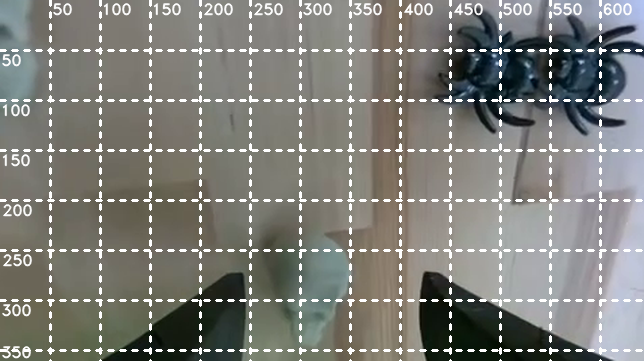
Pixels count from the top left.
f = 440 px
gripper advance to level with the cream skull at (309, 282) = 0.4 in.
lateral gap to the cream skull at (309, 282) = Left by 0.3 in.
